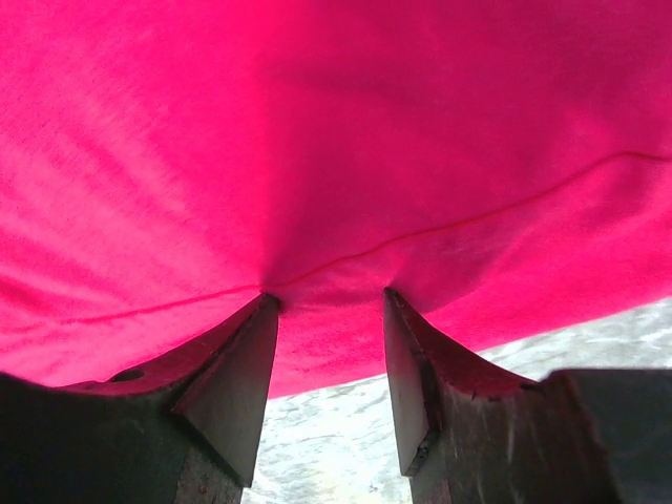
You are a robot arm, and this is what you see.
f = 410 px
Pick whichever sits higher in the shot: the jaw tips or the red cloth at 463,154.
The red cloth at 463,154.
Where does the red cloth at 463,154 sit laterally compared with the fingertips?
3.9 cm right.
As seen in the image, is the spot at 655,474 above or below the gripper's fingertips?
Below.
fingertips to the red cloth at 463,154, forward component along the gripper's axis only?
1.5 cm.
